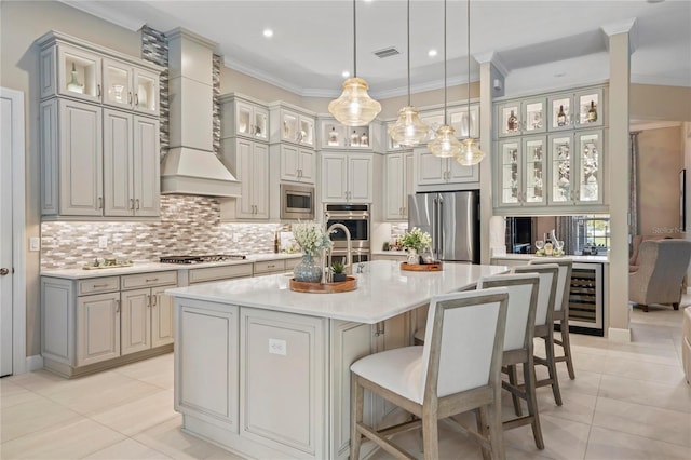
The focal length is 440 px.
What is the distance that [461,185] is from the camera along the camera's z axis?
6004 mm

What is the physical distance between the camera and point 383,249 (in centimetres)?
694

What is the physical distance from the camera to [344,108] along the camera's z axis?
285 cm

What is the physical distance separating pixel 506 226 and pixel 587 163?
1329mm

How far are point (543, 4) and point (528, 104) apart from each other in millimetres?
1464

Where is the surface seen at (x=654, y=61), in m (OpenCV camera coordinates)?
(4.17, -2.28, 5.88)

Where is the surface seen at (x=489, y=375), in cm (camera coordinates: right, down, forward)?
(69, 69, 208)

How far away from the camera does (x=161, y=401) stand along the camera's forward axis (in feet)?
10.8

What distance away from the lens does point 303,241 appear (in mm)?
2676

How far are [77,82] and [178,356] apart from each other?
2.91 m

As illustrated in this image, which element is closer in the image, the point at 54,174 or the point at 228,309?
the point at 228,309

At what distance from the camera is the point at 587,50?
546 cm

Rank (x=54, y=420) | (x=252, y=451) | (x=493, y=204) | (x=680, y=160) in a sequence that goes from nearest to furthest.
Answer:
1. (x=252, y=451)
2. (x=54, y=420)
3. (x=493, y=204)
4. (x=680, y=160)

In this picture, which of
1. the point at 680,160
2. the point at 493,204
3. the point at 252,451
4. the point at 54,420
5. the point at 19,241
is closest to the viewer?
the point at 252,451

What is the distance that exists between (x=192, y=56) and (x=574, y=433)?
5.15m

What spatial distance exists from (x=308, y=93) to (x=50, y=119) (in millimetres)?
3950

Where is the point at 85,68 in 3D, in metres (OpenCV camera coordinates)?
(-2.48, -1.54, 4.16)

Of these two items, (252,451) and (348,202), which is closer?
(252,451)

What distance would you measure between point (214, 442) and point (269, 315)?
36.9 inches

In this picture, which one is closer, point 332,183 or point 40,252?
point 40,252

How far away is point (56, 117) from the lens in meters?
3.85

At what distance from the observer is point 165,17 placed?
462cm

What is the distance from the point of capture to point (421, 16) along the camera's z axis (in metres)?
4.59
